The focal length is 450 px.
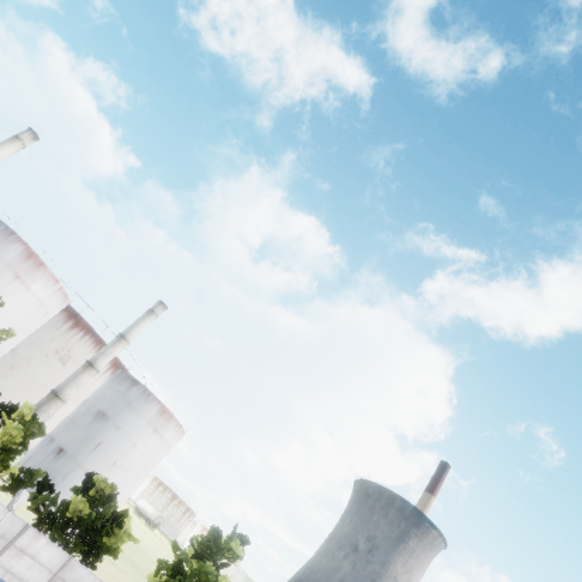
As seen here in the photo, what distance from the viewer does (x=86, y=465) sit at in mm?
52490

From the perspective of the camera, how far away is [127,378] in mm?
58959

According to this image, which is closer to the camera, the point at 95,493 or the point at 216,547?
the point at 95,493

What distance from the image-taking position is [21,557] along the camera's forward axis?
2053 centimetres

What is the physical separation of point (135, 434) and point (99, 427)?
4.44m

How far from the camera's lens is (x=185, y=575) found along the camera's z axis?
89.3 feet

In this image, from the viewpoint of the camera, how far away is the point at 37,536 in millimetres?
20933

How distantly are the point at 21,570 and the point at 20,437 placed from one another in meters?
5.92

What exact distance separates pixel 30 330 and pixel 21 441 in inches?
1217

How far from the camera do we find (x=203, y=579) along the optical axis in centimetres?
2716

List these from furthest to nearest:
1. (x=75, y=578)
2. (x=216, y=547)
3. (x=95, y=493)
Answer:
1. (x=216, y=547)
2. (x=95, y=493)
3. (x=75, y=578)

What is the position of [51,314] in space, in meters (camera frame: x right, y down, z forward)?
(-27.30, 2.81, 50.66)

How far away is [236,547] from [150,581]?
17.6 feet

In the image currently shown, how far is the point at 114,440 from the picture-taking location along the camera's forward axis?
2145 inches

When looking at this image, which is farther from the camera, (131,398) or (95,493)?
(131,398)

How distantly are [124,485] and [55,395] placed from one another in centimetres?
1482

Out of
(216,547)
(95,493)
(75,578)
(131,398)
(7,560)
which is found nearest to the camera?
(7,560)

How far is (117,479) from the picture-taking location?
178 feet

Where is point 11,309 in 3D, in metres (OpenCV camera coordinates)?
(-28.58, 1.95, 45.44)

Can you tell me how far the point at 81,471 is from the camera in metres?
52.1

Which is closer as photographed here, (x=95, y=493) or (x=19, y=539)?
(x=19, y=539)

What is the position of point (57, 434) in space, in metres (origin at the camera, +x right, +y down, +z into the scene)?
(-28.84, 17.78, 54.81)

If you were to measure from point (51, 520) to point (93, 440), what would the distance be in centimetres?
3047
